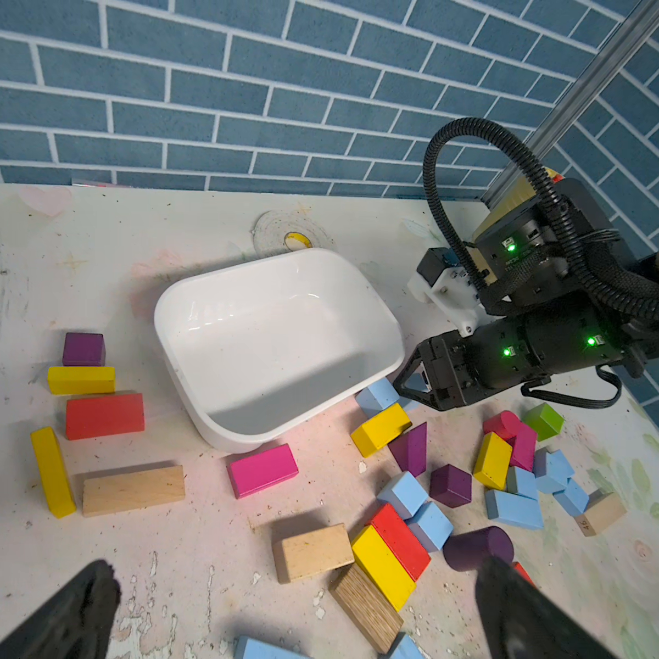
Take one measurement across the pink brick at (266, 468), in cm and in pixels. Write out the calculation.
Physical span ~ 5.9 cm
Endpoints: (231, 482), (293, 458)
Apparent span = sqrt((293 - 231)**2 + (482 - 458)**2) = 66 px
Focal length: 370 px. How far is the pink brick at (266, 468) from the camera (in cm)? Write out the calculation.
Distance = focal length * physical span / apparent span = 370 * 5.9 / 66 = 33.1 cm
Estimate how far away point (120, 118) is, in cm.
42.2
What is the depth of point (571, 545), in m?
0.42
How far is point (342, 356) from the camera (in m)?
0.44
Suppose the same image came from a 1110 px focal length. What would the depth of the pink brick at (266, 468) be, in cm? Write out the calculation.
Distance = focal length * physical span / apparent span = 1110 * 5.9 / 66 = 99.2 cm
